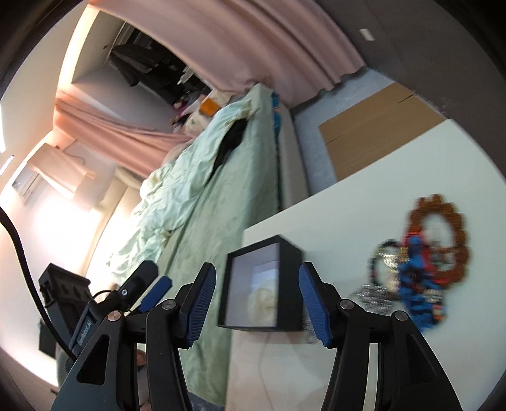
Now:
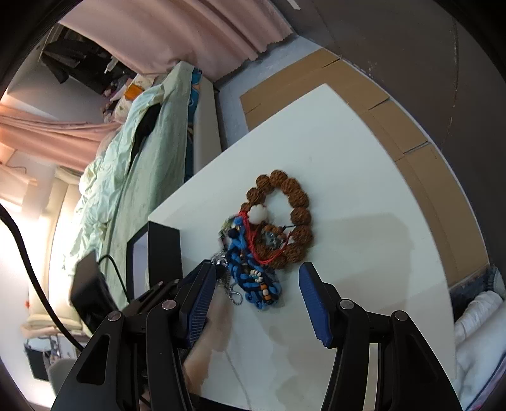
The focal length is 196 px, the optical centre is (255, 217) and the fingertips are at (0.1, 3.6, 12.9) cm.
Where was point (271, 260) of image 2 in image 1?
[446, 280]
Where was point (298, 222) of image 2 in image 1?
[463, 243]
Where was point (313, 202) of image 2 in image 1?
[471, 226]
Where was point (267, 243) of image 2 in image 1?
[439, 264]
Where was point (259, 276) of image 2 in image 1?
[434, 296]
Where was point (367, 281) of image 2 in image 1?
out of view
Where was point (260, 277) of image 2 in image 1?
[435, 297]
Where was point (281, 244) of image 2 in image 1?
[451, 265]
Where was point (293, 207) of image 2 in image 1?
[456, 230]
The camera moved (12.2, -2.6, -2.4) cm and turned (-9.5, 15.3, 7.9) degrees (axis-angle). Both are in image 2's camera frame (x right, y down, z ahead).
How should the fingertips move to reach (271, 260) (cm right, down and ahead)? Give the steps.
Match in image 1: (446, 280)
Lens distortion: too large to triangulate
Estimated depth ≈ 16.8 cm
Right of the camera = (x - centre x) × depth / focal length = (271 - 255) × 16.8 / 196 = 1.4 cm
Down from the camera = (y - centre y) × depth / focal length = (260 - 217) × 16.8 / 196 = 3.7 cm
From the fingertips = (right, down, depth) - fingertips = (1.4, 3.7, 16.8) - (0.1, 3.6, 12.9) = (1.3, 0.1, 3.9) cm
Between the fingers? no
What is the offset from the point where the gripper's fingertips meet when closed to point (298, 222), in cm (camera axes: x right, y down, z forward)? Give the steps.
Match in image 1: (463, 243)
Lens distortion: too large to triangulate
Estimated depth ≈ 17.4 cm
Right of the camera = (x - centre x) × depth / focal length = (298 - 255) × 17.4 / 196 = 3.8 cm
Down from the camera = (y - centre y) × depth / focal length = (222 - 217) × 17.4 / 196 = 0.4 cm
From the fingertips = (right, down, depth) - fingertips = (3.8, 0.4, 17.4) - (0.1, 3.6, 12.9) = (3.7, -3.2, 4.5) cm
Between the fingers? no
